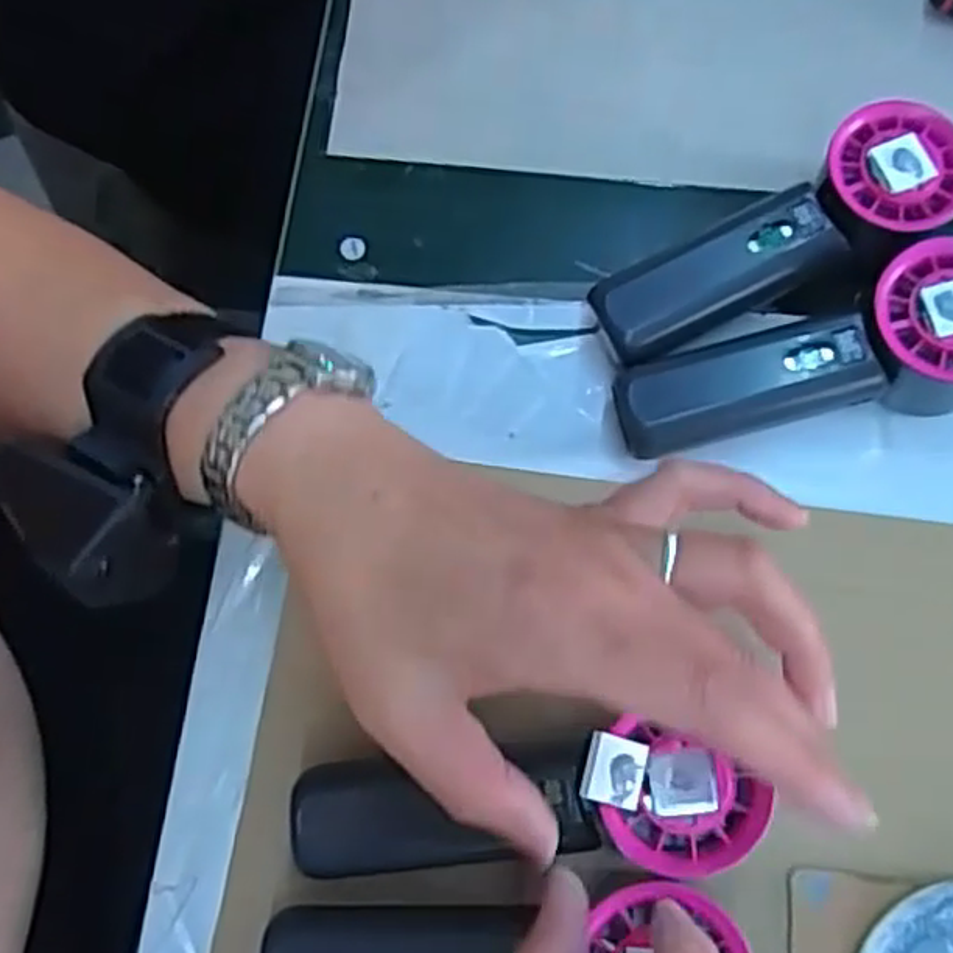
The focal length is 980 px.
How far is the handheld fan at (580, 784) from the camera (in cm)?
31.8
